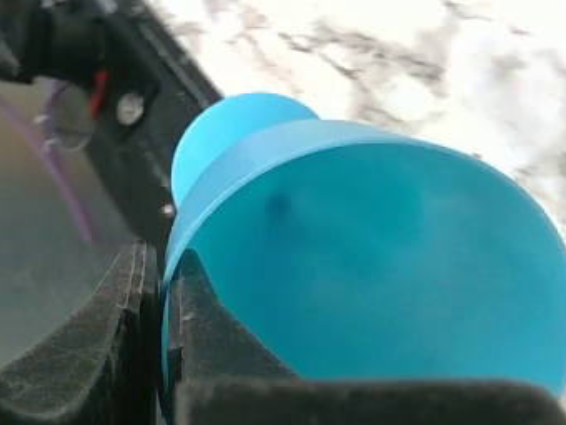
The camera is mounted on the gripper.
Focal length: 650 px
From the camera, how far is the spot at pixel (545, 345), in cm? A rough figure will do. 15
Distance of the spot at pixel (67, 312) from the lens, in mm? 621
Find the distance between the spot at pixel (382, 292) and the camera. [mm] 181
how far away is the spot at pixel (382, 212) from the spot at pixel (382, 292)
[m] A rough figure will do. 0.02
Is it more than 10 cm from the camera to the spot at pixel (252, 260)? yes
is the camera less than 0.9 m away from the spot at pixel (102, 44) yes
